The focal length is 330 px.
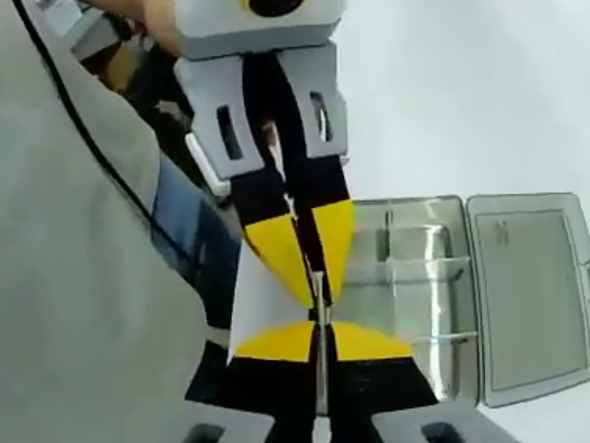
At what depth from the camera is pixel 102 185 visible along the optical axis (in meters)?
0.210

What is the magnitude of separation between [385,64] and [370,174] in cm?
17.4

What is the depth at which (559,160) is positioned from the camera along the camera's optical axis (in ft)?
0.861

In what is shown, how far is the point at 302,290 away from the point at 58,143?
175 millimetres

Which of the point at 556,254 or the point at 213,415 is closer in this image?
the point at 213,415

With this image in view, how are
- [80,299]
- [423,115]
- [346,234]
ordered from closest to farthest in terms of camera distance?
1. [346,234]
2. [80,299]
3. [423,115]

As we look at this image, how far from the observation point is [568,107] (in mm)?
283

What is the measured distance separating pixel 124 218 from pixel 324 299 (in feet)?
0.551

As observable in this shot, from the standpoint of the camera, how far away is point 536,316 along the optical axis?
0.204 m

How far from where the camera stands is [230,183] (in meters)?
0.140

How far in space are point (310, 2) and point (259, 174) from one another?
7.5cm

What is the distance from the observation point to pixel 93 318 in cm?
17.9

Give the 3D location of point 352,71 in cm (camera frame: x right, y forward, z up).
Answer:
(7.4, 38.9, 19.2)

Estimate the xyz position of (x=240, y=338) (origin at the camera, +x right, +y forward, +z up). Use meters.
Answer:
(-0.048, 0.274, -0.103)

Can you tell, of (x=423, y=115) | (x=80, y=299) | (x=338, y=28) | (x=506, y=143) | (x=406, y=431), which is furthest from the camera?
(x=338, y=28)

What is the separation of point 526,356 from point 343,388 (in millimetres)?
210

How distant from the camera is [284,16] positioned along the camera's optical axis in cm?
11.4

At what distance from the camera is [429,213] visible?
0.849 ft

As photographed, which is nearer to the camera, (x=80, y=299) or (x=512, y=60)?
(x=80, y=299)

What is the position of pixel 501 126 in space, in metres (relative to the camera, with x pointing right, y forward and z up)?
(0.226, 0.299, 0.098)

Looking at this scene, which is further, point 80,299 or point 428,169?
point 428,169

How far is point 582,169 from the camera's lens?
0.249 meters

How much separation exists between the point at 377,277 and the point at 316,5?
21.5 cm
